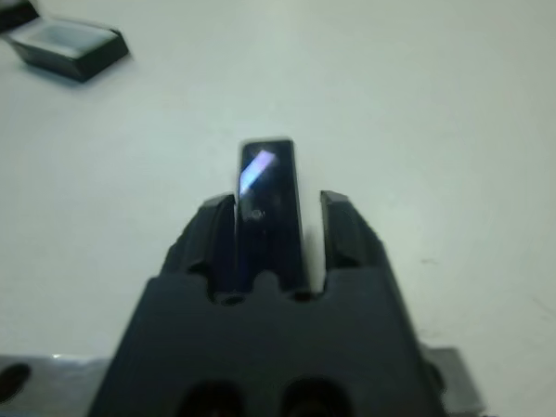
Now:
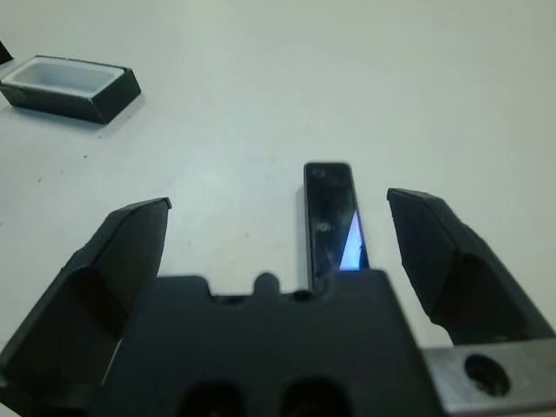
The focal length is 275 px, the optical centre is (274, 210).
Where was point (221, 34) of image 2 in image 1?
[230, 1]
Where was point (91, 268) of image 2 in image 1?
on the gripper
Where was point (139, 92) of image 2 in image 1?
[126, 54]
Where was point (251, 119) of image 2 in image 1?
[225, 89]
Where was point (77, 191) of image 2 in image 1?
[42, 145]
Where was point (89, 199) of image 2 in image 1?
[49, 153]
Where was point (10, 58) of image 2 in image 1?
[37, 19]
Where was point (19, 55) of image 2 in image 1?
[46, 16]
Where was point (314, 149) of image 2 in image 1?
[278, 126]
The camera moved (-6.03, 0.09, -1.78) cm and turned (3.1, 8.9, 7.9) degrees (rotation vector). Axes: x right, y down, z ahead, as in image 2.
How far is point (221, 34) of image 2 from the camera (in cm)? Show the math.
Match in image 1: (230, 1)
Lens distortion: small
Corrected for the turn = (230, 1) rotated by (-3.1, -8.9, -7.9) degrees = (159, 26)
Shift in x = 159 - 221 = -62 px
Pixels from centre = 159 - 274 = -115 px
Depth = (focal length * move right - pixels from centre * move ahead) / shift = (275 * (-6.03) - (-115) * (-1.78)) / (-62) = (-1658.25 - 204.7) / (-62) = -1862.95 / (-62) = 30.0 cm
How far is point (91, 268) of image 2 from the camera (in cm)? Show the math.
Match in image 1: it moves with the camera, so can't triangulate
Depth ~ 7.1 cm
